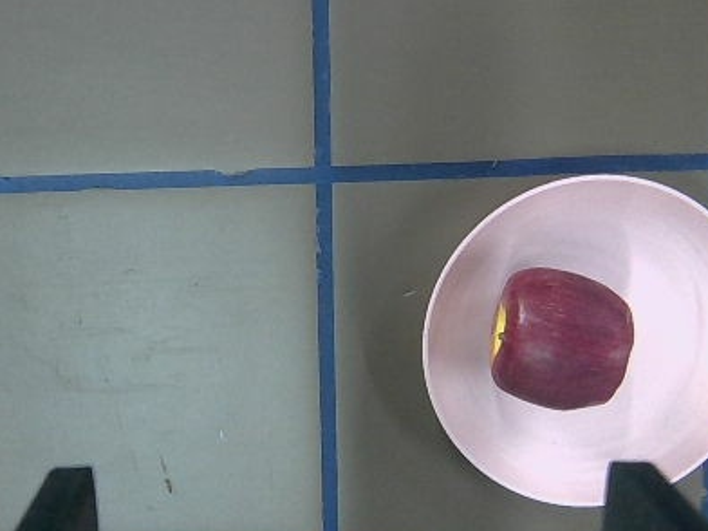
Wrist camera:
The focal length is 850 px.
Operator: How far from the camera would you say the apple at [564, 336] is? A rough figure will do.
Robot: 45 centimetres
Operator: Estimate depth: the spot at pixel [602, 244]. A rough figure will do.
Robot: 52 centimetres
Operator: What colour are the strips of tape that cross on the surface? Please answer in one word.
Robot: Blue
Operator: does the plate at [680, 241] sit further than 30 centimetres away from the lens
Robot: yes
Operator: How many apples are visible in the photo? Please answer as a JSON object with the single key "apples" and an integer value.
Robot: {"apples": 1}
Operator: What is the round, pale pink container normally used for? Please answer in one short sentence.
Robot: It is normally used for holding or serving food.
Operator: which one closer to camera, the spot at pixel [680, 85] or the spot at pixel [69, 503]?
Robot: the spot at pixel [69, 503]
